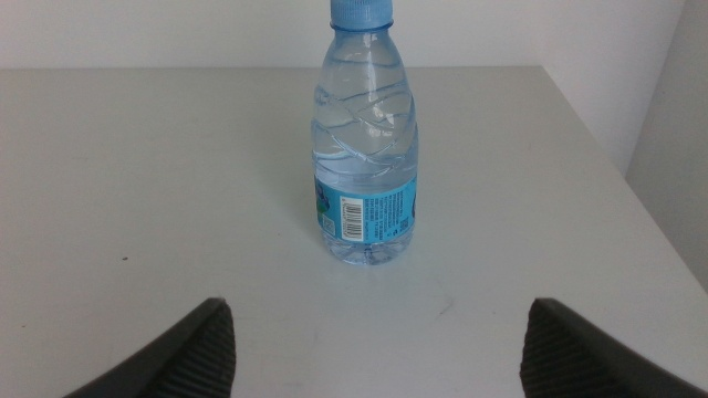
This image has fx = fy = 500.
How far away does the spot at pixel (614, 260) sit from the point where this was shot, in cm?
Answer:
33.1 centimeters
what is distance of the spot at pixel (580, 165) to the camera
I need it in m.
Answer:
0.428 meters
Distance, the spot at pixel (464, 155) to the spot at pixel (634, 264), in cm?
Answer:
16.6 centimeters
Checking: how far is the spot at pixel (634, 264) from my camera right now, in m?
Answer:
0.326 meters
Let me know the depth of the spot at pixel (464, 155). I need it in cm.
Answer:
44.5 centimeters
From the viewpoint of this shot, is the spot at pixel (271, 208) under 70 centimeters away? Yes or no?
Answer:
Yes
